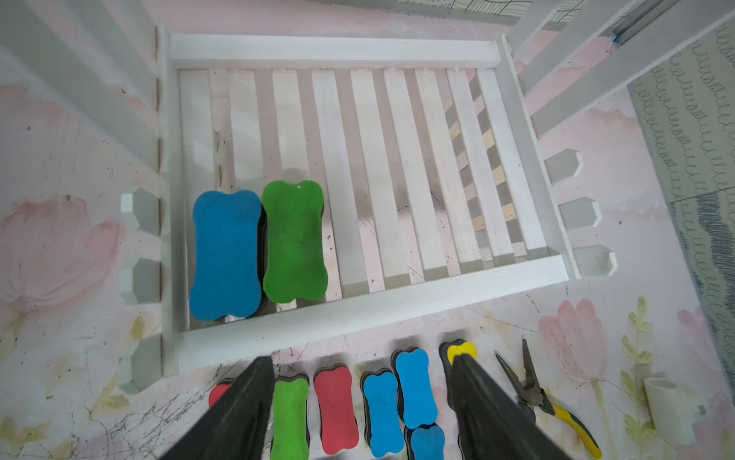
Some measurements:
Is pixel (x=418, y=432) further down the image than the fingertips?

yes

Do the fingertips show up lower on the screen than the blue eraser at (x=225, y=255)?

yes

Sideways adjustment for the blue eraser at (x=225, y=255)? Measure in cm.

left: 8.0 cm

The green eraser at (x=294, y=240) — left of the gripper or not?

yes

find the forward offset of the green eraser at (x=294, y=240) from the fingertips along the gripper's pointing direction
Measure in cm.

about 7.4 cm

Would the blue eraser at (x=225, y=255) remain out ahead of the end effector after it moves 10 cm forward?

no

